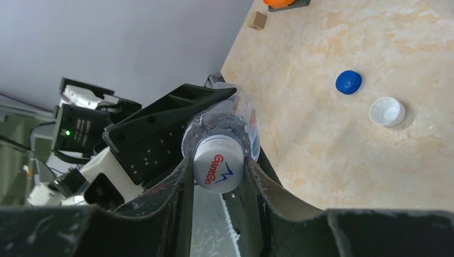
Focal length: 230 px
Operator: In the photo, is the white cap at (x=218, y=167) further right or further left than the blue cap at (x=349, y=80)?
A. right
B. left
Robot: B.
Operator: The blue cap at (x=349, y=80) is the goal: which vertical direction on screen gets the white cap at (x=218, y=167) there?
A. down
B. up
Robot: B.
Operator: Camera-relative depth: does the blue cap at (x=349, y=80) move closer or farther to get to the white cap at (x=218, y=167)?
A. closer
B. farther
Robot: A.
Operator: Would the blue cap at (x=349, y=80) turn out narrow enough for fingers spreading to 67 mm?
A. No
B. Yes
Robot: B.
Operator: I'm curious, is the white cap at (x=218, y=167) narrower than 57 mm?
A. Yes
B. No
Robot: A.
